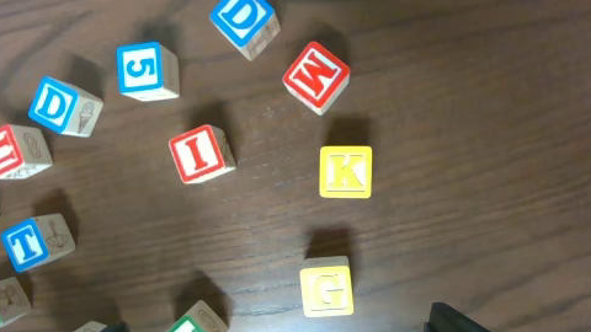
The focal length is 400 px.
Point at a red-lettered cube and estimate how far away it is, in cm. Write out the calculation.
Location: (317, 74)
Edge pixels: (300, 99), (334, 55)
Apparent size = √((334 − 300)² + (99 − 55)²) = 56 px
Real size ≈ 3.2 cm
Distance = focal length × real size ÷ apparent size = 400 × 3.2 ÷ 56 = 22.9 cm
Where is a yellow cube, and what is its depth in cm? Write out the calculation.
Location: (347, 160)
Edge pixels: (320, 172), (371, 172)
Apparent size = 371 − 320 = 51 px
Real size ≈ 2.9 cm
Distance = focal length × real size ÷ apparent size = 400 × 2.9 ÷ 51 = 22.7 cm
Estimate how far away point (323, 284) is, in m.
0.24
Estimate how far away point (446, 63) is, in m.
0.25
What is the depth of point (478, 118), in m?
0.25
